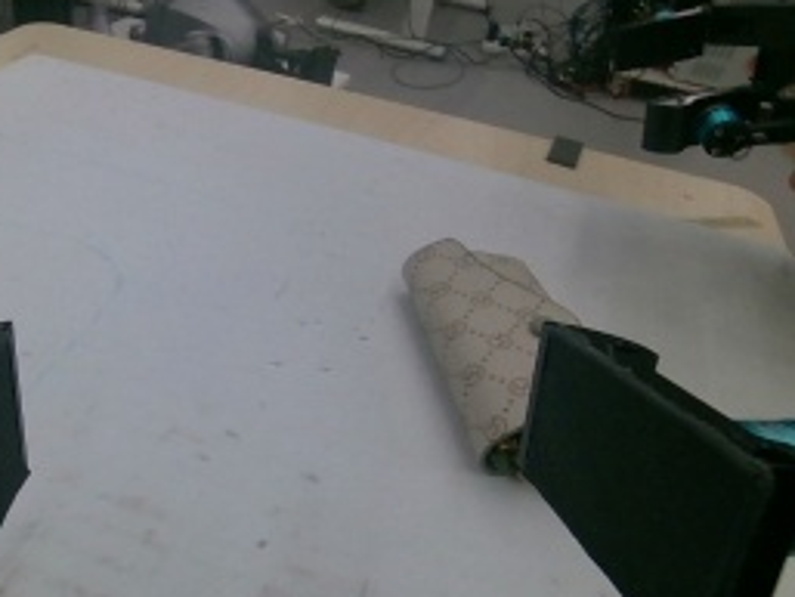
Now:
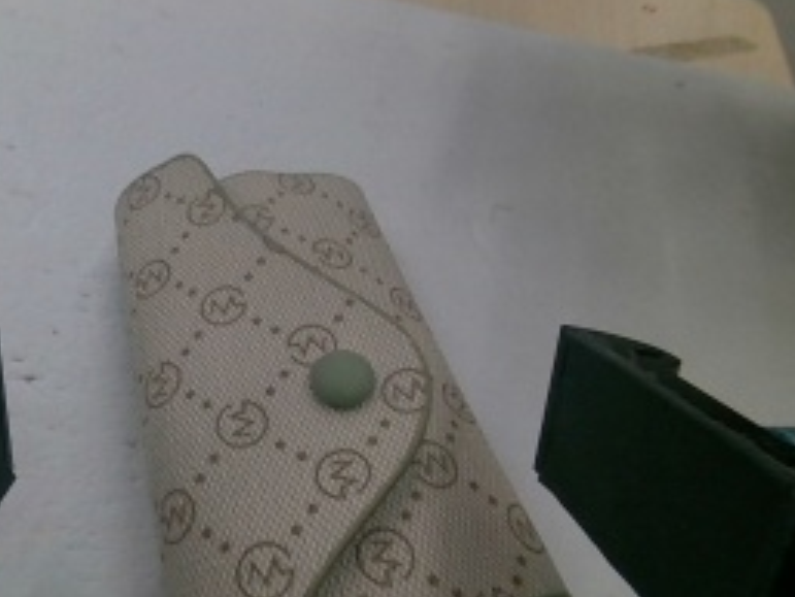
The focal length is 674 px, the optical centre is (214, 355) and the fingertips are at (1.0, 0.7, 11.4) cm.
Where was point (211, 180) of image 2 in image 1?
[465, 250]
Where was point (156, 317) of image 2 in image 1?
[446, 304]
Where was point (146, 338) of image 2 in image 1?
[442, 313]
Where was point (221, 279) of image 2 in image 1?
[478, 290]
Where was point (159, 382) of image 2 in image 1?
[454, 327]
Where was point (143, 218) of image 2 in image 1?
[428, 265]
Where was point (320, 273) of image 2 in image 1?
[528, 289]
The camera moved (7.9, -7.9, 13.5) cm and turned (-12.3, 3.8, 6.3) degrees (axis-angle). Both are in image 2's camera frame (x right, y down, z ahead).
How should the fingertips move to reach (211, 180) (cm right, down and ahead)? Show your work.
Match in image 1: (465, 250)
Lens distortion: small
Without the rotation = (465, 250) rotated by (12.3, -3.8, -6.3) degrees = (408, 72)
Disparity in x = 408 - 211 = 197 px
Pixels from centre = 408 - 214 = 194 px
Depth = (focal length * move right - pixels from centre * move ahead) / disparity = (674 * 7.9 - 194 * 13.5) / 197 = (5324.6 - 2619) / 197 = 2705.6 / 197 = 13.7 cm
Right of the camera = (x - centre x) * depth / focal length = (211 - 214) * 13.7 / 674 = -0.1 cm
Down from the camera = (y - centre y) * depth / focal length = (180 - 355) * 13.7 / 674 = -3.6 cm
Offset = (right, down, depth) - fingertips = (-0.1, -3.6, 13.7) - (1.0, 0.7, 11.4) = (-1.1, -4.3, 2.3) cm
Would closing now pinch that exact spot? no
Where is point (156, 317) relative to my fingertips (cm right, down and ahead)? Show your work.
Match in image 1: (446, 304)
Lens distortion: small
Without the rotation = (446, 304) rotated by (12.3, -3.8, -6.3) degrees = (391, 133)
Disparity in x = 391 - 156 = 235 px
Pixels from centre = 391 - 214 = 177 px
Depth = (focal length * move right - pixels from centre * move ahead) / disparity = (674 * 7.9 - 177 * 13.5) / 235 = (5324.6 - 2389.5) / 235 = 2935.1 / 235 = 12.5 cm
Right of the camera = (x - centre x) * depth / focal length = (156 - 214) * 12.5 / 674 = -1.1 cm
Down from the camera = (y - centre y) * depth / focal length = (317 - 355) * 12.5 / 674 = -0.7 cm
Offset = (right, down, depth) - fingertips = (-1.1, -0.7, 12.5) - (1.0, 0.7, 11.4) = (-2.1, -1.4, 1.1) cm
Would closing now pinch that exact spot? no
